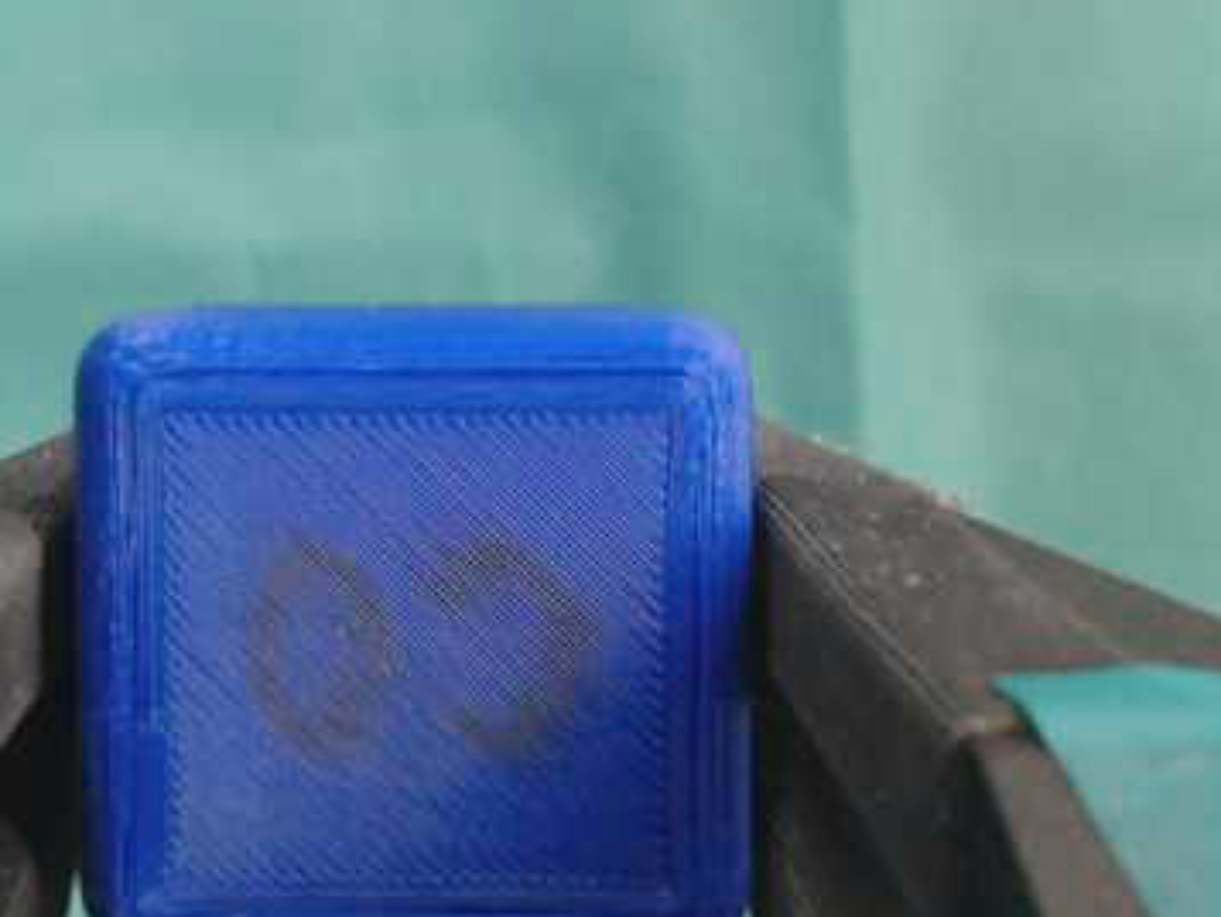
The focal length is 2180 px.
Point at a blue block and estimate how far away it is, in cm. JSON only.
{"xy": [415, 559], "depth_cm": 13.6}
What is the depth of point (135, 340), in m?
0.136
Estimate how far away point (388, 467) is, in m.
0.136
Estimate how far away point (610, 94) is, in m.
0.409
